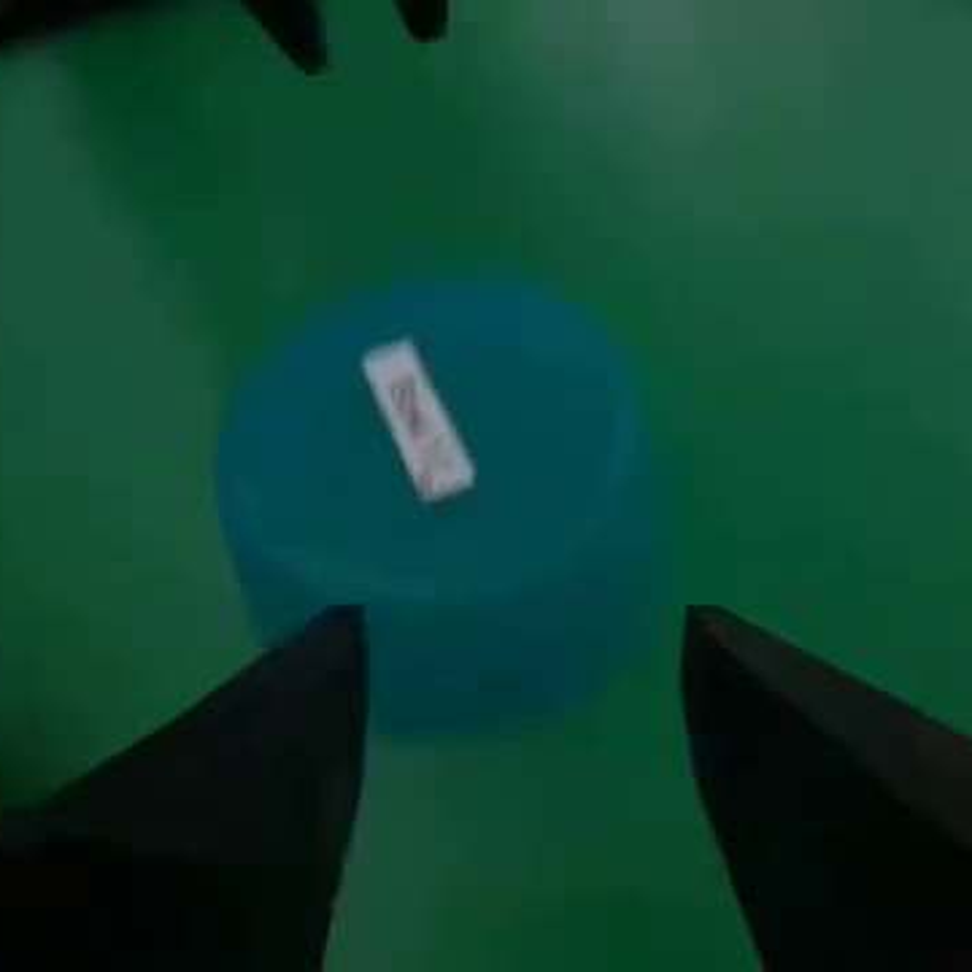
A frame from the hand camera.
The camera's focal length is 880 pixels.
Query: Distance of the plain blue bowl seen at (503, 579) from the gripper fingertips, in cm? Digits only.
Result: 6.3
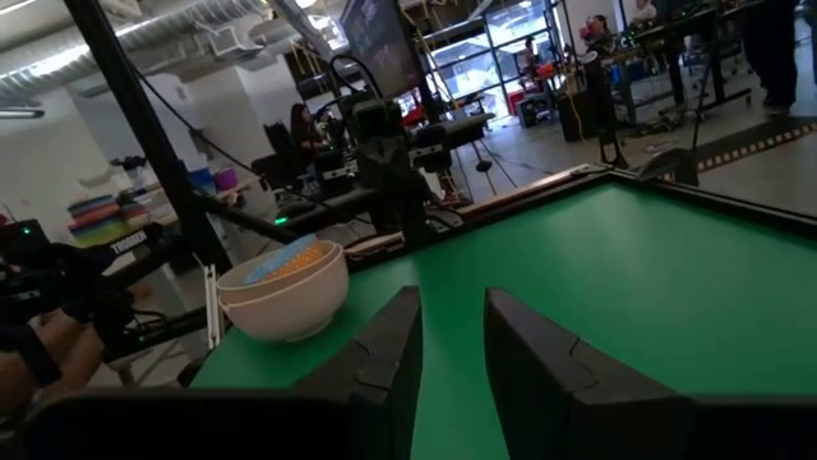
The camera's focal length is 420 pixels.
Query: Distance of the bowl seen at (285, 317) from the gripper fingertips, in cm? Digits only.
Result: 44.6
